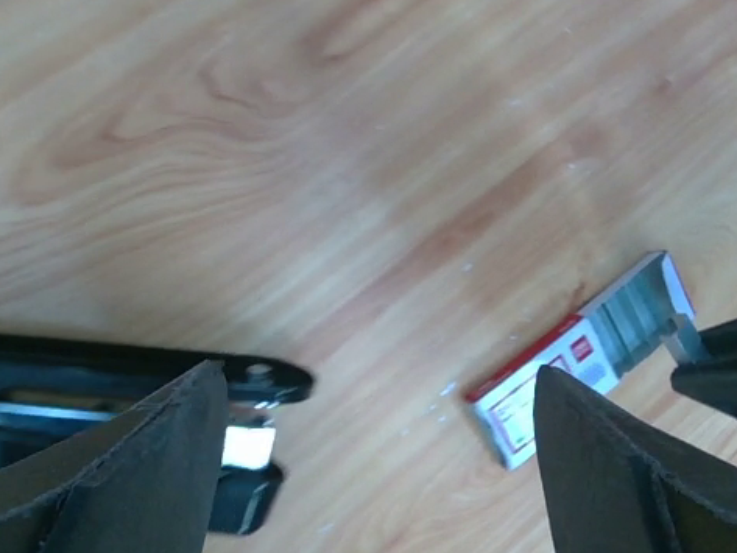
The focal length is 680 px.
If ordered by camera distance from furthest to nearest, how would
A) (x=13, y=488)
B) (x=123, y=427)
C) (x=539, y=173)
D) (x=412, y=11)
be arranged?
(x=539, y=173) → (x=412, y=11) → (x=123, y=427) → (x=13, y=488)

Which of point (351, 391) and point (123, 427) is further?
point (351, 391)

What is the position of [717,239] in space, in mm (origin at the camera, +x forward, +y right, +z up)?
(339, 178, 19)

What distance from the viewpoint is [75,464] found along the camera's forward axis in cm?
8.7

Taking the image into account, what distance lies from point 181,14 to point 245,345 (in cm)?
12.4

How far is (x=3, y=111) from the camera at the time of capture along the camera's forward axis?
0.232 metres

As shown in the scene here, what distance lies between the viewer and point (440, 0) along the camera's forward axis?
0.279 metres

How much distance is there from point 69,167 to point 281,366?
0.104 meters

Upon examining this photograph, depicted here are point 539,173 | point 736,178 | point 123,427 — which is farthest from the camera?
point 736,178

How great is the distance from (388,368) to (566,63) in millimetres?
157

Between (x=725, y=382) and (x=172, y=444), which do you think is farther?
(x=725, y=382)

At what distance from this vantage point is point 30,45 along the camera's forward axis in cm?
23.3

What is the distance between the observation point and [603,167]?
0.313 metres

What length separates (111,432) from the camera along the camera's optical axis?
100 millimetres

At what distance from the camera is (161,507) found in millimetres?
103

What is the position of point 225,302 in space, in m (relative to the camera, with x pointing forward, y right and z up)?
(0.262, -0.055, -0.010)

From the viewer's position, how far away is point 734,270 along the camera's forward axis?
0.345 metres

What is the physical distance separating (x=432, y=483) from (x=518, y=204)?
0.130 meters

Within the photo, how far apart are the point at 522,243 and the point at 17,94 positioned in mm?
207

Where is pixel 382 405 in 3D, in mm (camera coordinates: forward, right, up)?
(287, 6, -55)

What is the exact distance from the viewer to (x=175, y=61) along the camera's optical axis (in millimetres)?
248

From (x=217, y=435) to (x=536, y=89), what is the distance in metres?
0.222
